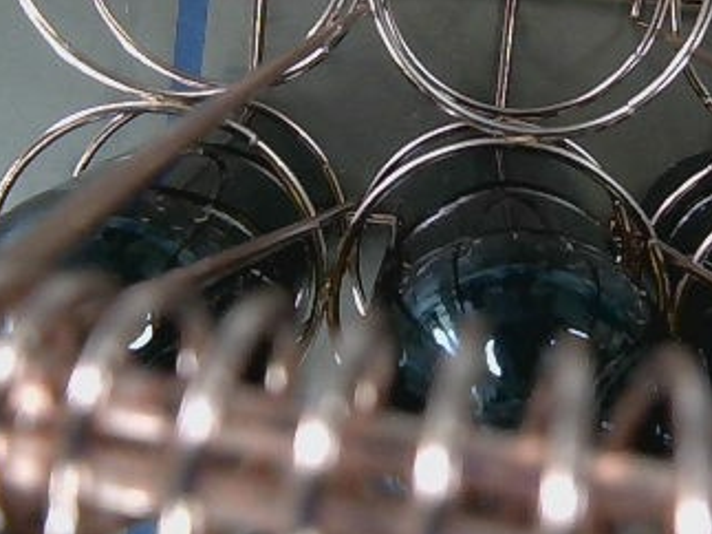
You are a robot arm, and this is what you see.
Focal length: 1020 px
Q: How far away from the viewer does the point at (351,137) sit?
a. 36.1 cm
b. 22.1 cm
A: a
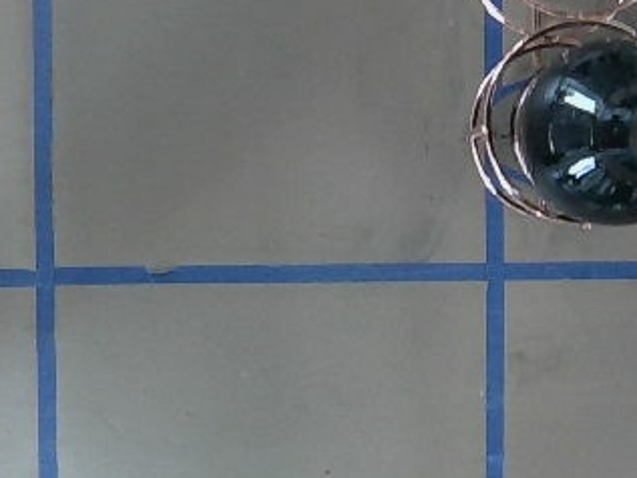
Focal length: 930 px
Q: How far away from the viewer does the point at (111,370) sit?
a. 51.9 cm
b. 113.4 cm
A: a
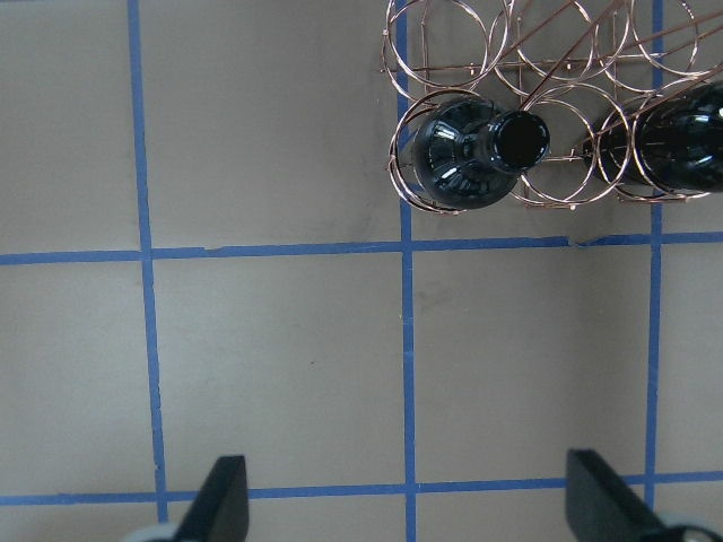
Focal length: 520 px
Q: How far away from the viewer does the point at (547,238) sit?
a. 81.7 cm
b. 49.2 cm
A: b
